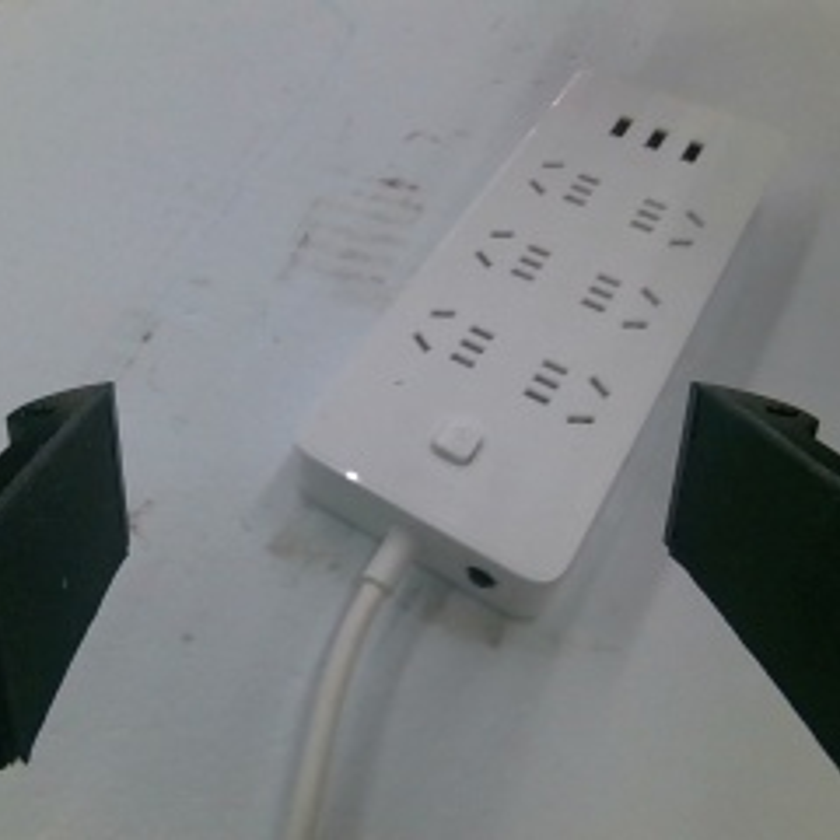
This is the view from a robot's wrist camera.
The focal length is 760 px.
the strip z distance from camera:
24.2 cm
width of the strip:
8.5 cm
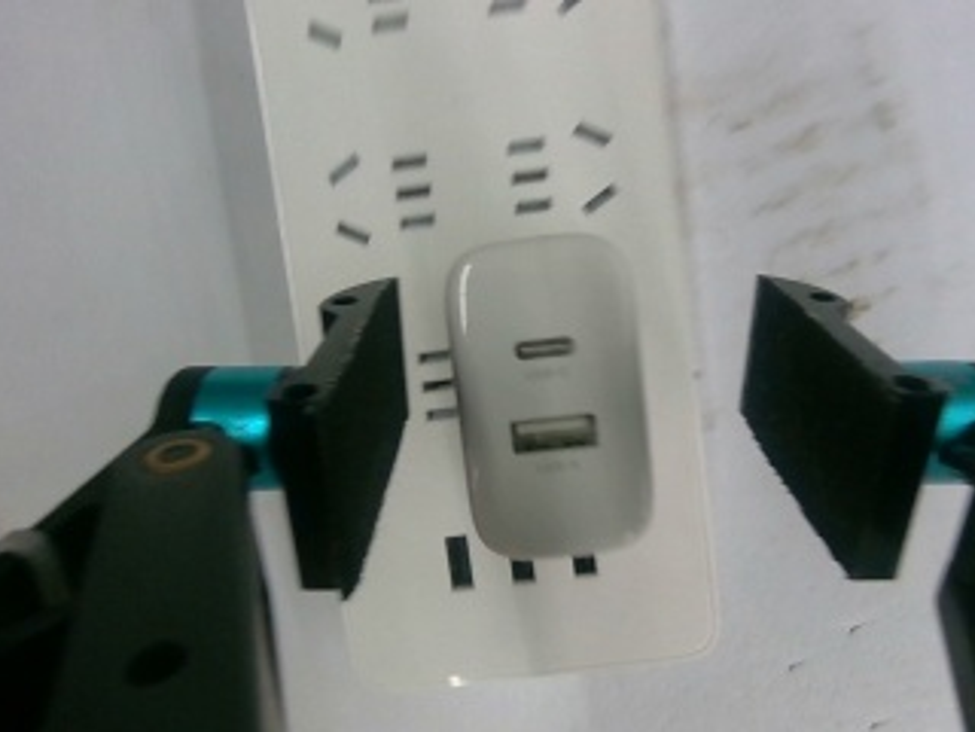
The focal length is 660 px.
the white charger z distance from camera:
14.2 cm
width of the white charger:
3.9 cm
